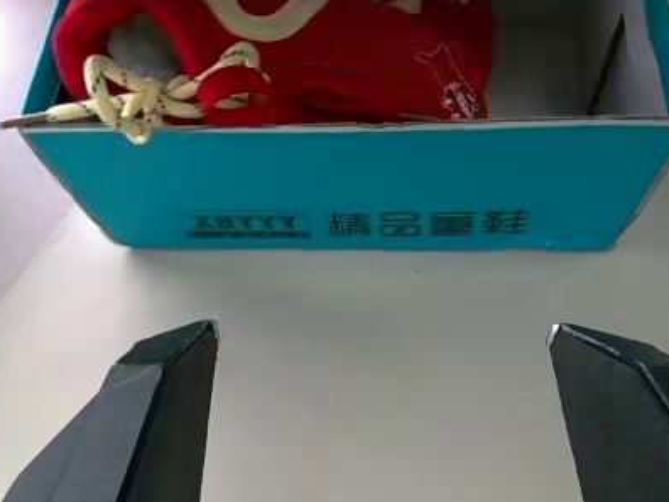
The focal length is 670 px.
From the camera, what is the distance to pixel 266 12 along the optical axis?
9.35 inches

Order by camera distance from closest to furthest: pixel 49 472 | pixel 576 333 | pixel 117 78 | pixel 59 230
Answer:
pixel 49 472
pixel 576 333
pixel 117 78
pixel 59 230

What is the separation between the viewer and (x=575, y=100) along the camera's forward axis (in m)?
0.287

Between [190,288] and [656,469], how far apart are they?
0.709 ft

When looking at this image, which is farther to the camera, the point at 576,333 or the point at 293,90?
the point at 293,90

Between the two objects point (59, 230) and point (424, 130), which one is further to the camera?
point (59, 230)

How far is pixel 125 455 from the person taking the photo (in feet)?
0.212

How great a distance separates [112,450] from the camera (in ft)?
0.214

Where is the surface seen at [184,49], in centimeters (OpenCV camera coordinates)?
(-4.9, -6.6, 22.4)

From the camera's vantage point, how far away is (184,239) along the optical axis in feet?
0.880

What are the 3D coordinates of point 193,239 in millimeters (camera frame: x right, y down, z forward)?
(-56, -4, 268)

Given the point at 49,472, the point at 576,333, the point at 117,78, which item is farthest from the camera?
the point at 117,78

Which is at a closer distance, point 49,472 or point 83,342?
point 49,472

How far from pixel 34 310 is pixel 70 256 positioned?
2.7 centimetres

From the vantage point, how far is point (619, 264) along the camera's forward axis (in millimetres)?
250

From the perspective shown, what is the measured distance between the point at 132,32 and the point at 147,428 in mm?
197

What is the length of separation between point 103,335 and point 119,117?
9.6cm

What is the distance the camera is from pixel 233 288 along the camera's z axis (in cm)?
26.4

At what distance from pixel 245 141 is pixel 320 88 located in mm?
32

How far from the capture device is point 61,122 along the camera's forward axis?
0.716 feet

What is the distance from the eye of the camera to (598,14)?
0.270 metres

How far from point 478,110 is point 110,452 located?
199 millimetres

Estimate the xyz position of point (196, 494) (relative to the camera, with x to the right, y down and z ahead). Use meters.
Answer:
(-0.018, 0.032, 0.085)
